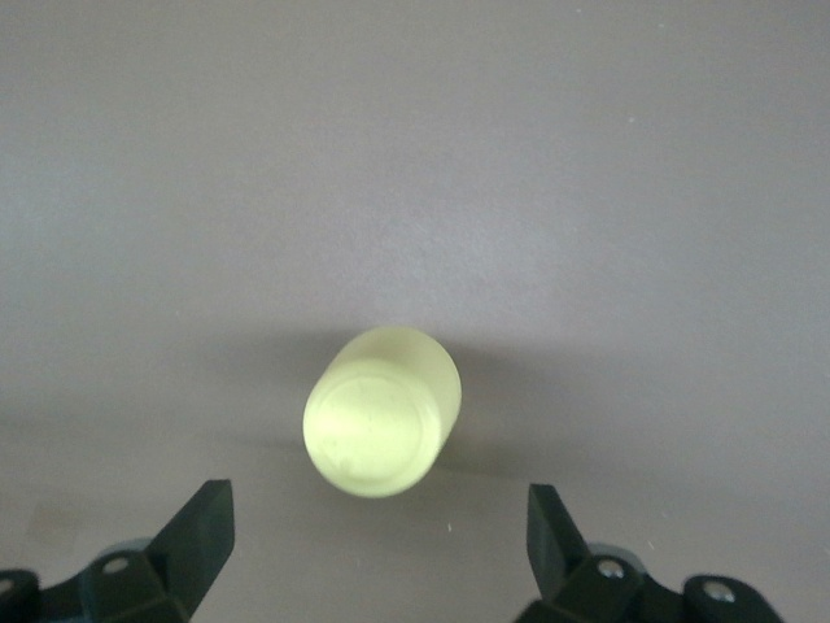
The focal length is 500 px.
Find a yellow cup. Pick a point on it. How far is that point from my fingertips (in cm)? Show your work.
Where the fingertips would meet: pixel (385, 496), depth ≈ 16.4 cm
Yellow cup: pixel (384, 403), depth ≈ 19.8 cm
Ahead = object depth - fingertip depth = 19.8 - 16.4 = 3.4 cm
Right of the fingertips ≈ -0.2 cm
Down from the fingertips ≈ -2.5 cm
Straight-line distance = sqrt(ahead^2 + right^2 + down^2) = sqrt(3.4^2 + (-0.2)^2 + (-2.5)^2) = 4.2 cm
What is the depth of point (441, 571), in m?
0.283
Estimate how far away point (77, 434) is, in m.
0.294
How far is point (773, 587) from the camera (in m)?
0.271
